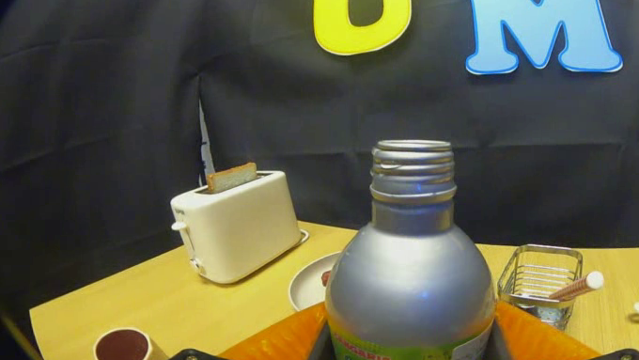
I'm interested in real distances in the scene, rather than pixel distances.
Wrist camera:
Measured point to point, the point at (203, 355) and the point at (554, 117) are 57.8 cm apart.
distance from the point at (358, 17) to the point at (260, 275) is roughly 63.3 cm
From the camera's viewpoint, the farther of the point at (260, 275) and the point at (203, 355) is the point at (260, 275).
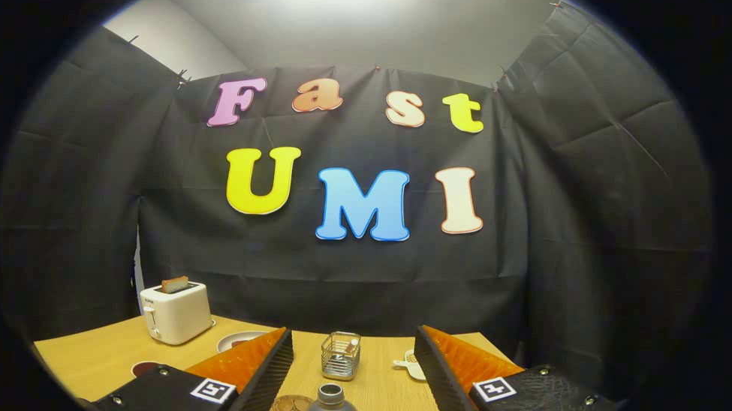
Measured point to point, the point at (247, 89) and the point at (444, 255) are 119.7 cm apart.
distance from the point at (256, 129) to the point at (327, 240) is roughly 60.4 cm
